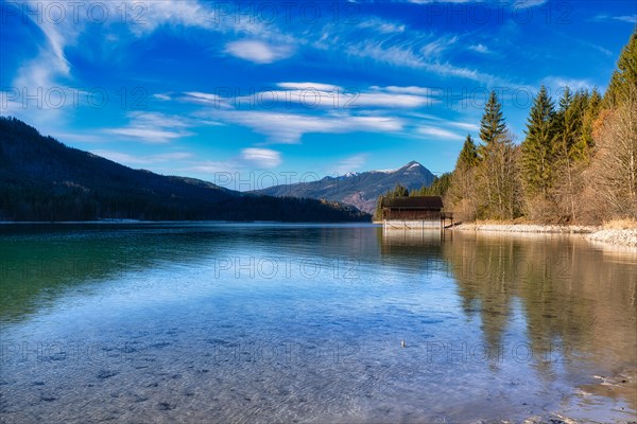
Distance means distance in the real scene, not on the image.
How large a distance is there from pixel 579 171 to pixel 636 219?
2212cm

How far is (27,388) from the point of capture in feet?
23.6

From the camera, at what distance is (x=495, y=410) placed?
20.6ft

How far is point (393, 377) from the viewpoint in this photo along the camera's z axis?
25.1 ft

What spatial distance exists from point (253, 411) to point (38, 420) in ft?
9.83

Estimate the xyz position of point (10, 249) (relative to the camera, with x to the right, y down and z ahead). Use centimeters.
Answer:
(-2498, 305, 3478)

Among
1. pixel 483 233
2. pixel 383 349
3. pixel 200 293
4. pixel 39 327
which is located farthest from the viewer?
pixel 483 233

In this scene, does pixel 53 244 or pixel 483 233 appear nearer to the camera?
pixel 53 244

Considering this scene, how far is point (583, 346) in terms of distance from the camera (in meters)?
9.37

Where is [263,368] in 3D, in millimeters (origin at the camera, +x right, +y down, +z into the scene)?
(-1042, 2985, 8188)

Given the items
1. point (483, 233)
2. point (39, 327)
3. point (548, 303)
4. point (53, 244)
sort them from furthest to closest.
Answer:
point (483, 233) → point (53, 244) → point (548, 303) → point (39, 327)

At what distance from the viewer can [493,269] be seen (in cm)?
2252

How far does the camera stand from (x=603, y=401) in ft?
21.3

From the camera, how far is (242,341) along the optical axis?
33.0ft

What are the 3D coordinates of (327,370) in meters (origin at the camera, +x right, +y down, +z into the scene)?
(0.17, 2.98, 8.07)

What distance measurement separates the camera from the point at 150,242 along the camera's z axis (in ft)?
155

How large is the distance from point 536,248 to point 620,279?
17950mm

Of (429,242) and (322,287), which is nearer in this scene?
(322,287)

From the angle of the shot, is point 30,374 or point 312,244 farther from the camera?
point 312,244

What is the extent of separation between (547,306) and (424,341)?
5792 millimetres

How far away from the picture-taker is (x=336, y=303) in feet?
47.4

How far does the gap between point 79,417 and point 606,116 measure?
212 ft

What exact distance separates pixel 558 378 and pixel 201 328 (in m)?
8.24
